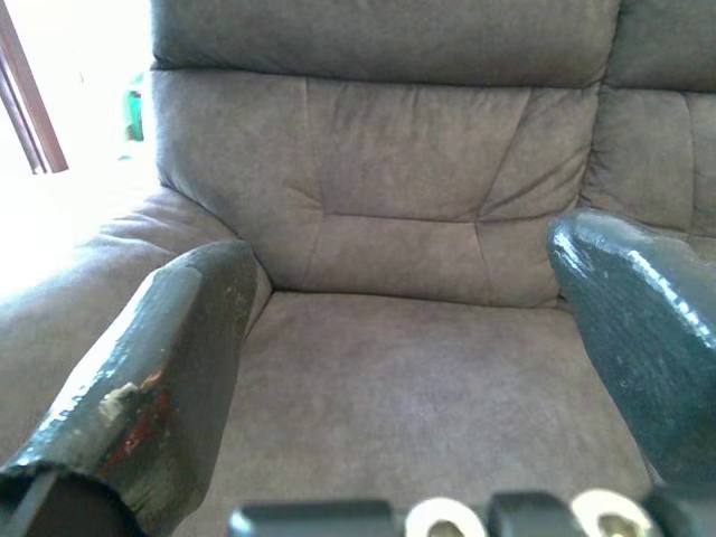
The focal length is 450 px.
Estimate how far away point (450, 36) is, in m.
0.581
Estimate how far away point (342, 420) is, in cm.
46.7
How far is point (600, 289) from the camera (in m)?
0.080
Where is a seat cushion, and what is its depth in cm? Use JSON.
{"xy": [404, 402], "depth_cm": 48.6}
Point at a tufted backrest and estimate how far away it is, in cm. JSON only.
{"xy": [394, 148], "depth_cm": 62.9}
